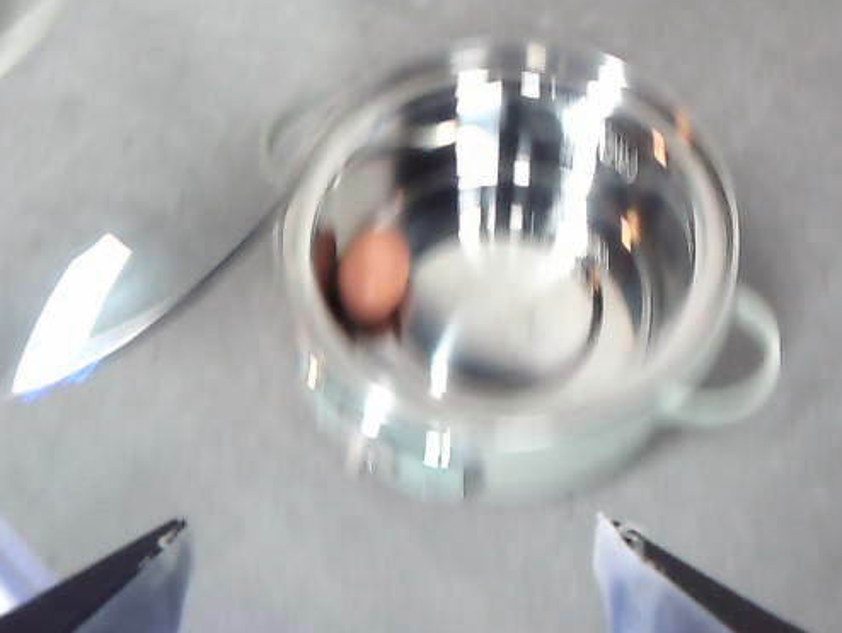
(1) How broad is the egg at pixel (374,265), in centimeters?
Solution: 4.2 cm.
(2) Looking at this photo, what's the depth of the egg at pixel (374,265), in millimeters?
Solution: 446 mm.
